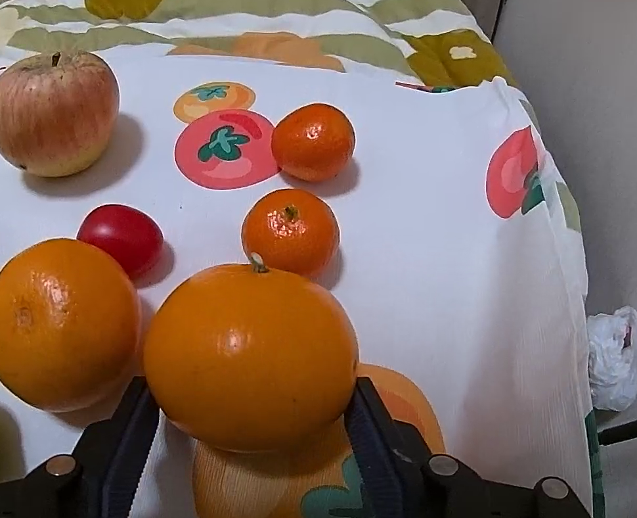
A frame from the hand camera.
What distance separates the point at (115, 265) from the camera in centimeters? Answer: 11.9
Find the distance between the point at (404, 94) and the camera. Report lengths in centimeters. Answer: 25.2
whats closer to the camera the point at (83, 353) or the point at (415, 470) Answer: point at (415, 470)
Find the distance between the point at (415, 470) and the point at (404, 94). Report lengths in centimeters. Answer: 23.6
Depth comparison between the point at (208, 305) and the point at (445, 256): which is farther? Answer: point at (445, 256)
